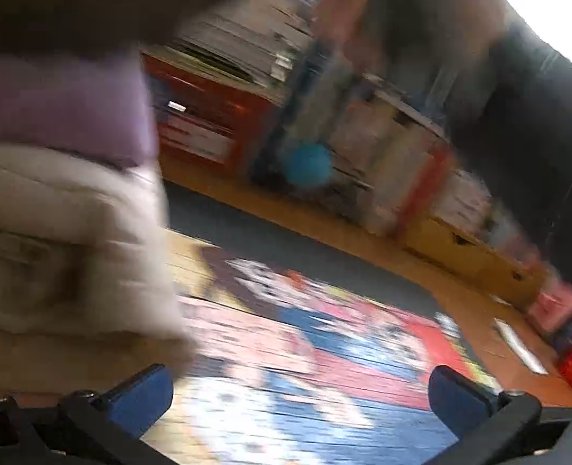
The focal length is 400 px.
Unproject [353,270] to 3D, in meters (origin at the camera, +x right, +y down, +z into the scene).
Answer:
(0.077, 0.043, 0.454)

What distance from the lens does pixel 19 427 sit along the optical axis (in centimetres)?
6.7

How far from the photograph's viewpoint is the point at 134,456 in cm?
6.5

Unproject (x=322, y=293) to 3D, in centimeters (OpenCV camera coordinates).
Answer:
(3.3, 5.5, 36.3)

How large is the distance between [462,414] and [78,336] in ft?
0.591

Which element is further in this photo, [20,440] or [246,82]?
[246,82]

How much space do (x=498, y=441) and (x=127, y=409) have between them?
95 mm

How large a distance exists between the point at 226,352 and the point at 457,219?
0.672m

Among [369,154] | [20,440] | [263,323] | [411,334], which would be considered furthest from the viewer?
[369,154]

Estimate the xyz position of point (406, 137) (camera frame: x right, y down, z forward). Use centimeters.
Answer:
(22.5, -18.5, 72.2)

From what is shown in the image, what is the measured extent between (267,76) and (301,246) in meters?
0.233

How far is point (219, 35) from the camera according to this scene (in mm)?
467

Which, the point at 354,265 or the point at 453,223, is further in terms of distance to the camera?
the point at 453,223

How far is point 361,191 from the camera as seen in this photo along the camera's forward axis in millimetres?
722

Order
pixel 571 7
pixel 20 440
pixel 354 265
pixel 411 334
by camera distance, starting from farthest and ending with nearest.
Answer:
pixel 571 7, pixel 354 265, pixel 411 334, pixel 20 440

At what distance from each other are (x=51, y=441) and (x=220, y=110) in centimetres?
55.1

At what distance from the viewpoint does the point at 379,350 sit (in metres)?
0.321

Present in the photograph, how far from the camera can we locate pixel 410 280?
1.776 ft

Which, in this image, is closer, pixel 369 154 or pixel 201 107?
pixel 201 107

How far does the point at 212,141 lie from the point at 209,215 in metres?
0.239

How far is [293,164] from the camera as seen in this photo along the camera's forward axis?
0.641 meters

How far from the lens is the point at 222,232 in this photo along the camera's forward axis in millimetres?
370

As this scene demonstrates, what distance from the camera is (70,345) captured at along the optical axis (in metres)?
0.175
